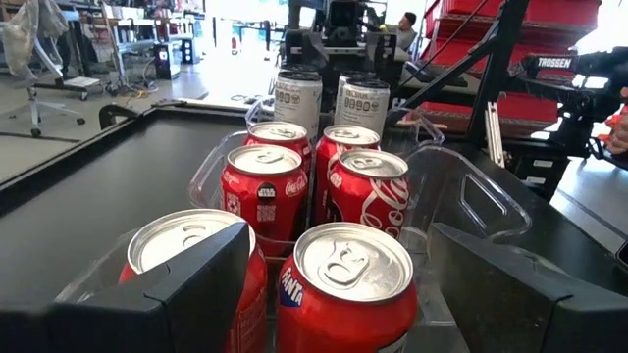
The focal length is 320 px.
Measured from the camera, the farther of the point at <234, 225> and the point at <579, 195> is the point at <579, 195>.
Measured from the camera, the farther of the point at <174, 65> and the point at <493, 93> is the point at <174, 65>.
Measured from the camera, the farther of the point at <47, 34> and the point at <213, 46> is the point at <213, 46>.
